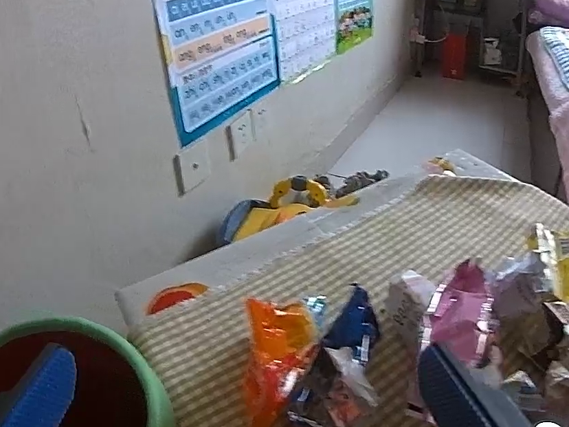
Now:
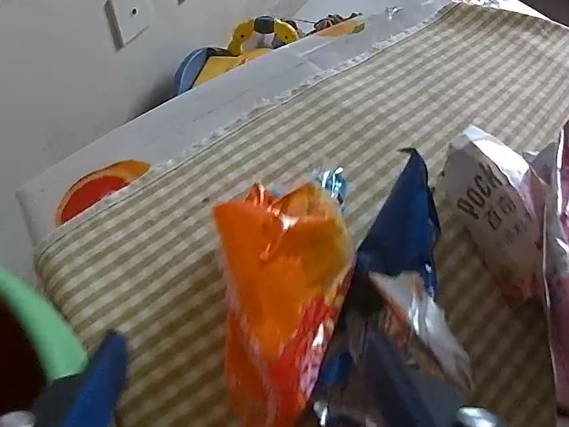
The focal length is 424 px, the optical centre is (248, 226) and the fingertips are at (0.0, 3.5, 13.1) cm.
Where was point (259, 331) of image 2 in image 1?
[258, 369]
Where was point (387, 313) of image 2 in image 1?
[332, 367]
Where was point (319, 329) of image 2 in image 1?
[292, 372]
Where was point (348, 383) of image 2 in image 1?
[309, 405]
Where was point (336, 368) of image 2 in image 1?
[303, 396]
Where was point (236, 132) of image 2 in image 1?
[264, 272]
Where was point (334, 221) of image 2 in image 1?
[305, 317]
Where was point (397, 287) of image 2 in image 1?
[338, 354]
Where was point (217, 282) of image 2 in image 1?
[244, 355]
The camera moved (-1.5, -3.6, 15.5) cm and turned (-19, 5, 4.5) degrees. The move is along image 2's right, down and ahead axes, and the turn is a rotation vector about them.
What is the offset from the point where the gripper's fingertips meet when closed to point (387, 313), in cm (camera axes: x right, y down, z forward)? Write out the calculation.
In image 1: (332, 367)
Lens distortion: too large to triangulate
Depth by eye ≈ 15.5 cm
Right of the camera ≈ 5.4 cm
Down from the camera ≈ 3.3 cm
From the fingertips = (right, down, depth) − fingertips = (5.4, 3.3, 15.5) − (0.0, 3.5, 13.1) = (5.4, -0.2, 2.4) cm
Between the fingers? no
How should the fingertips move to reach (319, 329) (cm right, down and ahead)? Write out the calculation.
In image 1: (292, 372)
Lens distortion: small
Without the rotation = (292, 372) rotated by (19, -5, -4.5) degrees = (258, 223)
Disparity in y = 223 − 329 = -106 px
Pixels from centre = 223 − 226 = -3 px
Depth = (focal length × move down − pixels from centre × move ahead) ÷ disparity = (424 × (-3.6) − (-3) × 15.5) ÷ (-106) = (-1526.4 − (-46.5)) ÷ (-106) = -1479.9 ÷ (-106) = 14.0 cm
Right of the camera = (x − centre x) × depth ÷ focal length = (319 − 248) × 14.0 ÷ 424 = 2.3 cm
Down from the camera = (y − centre y) × depth ÷ focal length = (329 − 226) × 14.0 ÷ 424 = 3.4 cm
From the fingertips = (right, down, depth) − fingertips = (2.3, 3.4, 14.0) − (0.0, 3.5, 13.1) = (2.3, -0.1, 0.9) cm
Between the fingers? maybe
